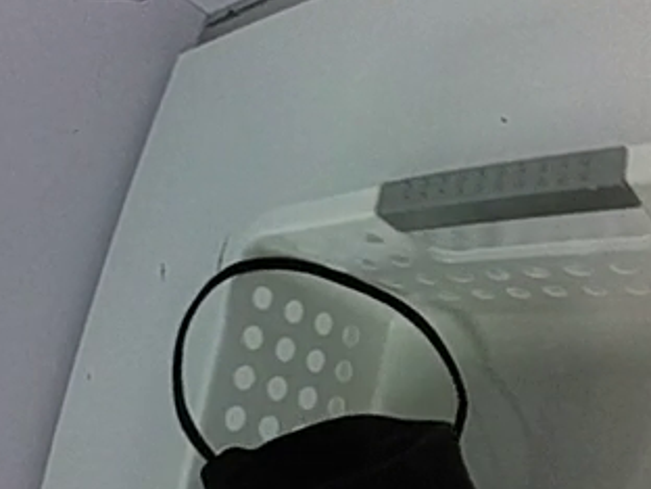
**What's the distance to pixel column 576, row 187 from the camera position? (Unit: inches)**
6.8 in

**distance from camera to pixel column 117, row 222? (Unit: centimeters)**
55.0 cm

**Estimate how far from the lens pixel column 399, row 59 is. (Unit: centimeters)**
37.8 cm

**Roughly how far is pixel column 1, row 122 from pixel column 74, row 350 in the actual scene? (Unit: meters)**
0.179 m

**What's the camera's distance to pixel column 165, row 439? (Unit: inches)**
15.4 in

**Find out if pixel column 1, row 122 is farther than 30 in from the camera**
nope

